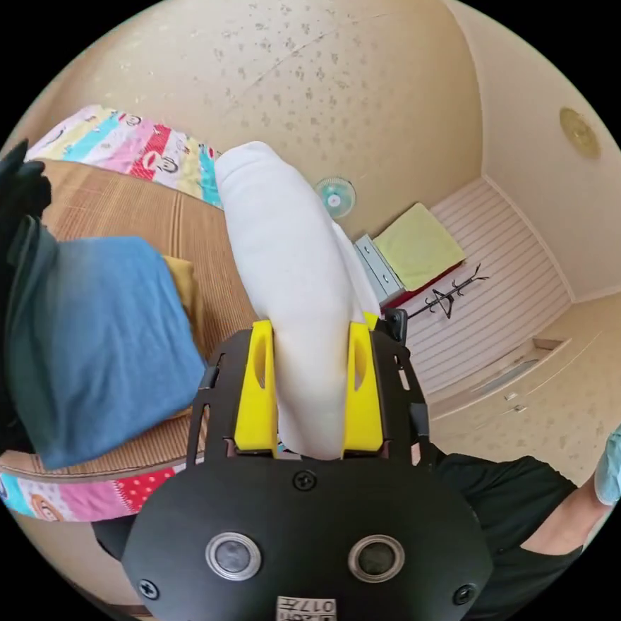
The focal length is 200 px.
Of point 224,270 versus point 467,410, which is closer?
point 224,270

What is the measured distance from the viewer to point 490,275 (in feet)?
8.494

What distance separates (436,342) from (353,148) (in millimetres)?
3348

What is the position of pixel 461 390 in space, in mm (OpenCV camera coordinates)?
(2608, 1335, 2675)

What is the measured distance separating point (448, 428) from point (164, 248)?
2.836 m

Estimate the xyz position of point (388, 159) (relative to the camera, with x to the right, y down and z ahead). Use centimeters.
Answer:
(104.7, -209.1, 219.2)

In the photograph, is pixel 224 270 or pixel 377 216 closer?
pixel 224 270

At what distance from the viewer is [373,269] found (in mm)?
3313

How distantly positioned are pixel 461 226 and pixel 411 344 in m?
2.424

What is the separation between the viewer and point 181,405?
0.263 metres

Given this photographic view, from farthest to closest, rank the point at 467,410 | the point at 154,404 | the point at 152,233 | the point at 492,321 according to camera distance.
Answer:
the point at 492,321 > the point at 467,410 > the point at 152,233 > the point at 154,404

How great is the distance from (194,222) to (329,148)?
1979 millimetres

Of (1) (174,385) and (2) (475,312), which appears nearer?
(1) (174,385)

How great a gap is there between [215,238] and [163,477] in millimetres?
929

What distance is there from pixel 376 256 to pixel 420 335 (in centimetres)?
167.3

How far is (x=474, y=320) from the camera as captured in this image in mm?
2755

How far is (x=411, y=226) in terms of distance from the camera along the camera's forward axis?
3111 mm

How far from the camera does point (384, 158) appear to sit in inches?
85.13

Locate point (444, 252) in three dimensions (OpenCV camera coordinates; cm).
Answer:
(221.5, -100.3, 280.9)

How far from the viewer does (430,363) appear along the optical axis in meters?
3.271

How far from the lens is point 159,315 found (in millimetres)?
283

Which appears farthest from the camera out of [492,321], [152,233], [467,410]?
[492,321]

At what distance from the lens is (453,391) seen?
2.814m
